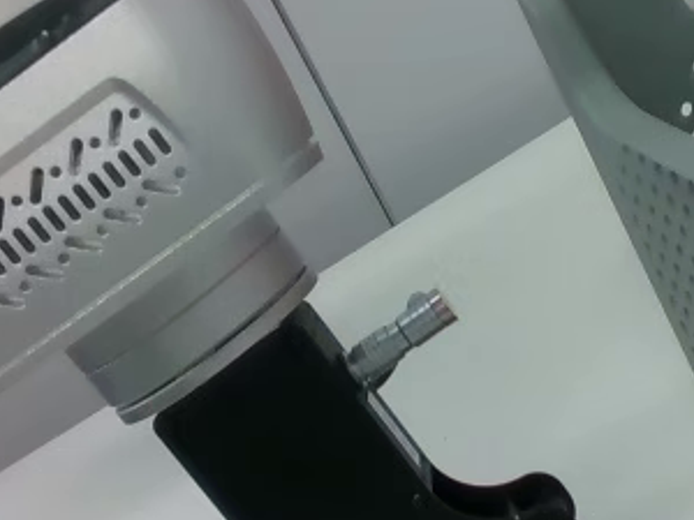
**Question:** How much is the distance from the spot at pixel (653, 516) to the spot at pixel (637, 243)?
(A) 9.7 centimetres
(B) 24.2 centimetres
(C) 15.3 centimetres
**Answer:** A

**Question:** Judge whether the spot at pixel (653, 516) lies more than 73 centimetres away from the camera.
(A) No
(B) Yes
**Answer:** A

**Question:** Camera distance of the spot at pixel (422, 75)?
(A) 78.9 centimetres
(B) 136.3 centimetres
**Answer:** A

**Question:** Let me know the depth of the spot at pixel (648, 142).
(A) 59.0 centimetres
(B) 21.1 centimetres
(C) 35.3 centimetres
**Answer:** C

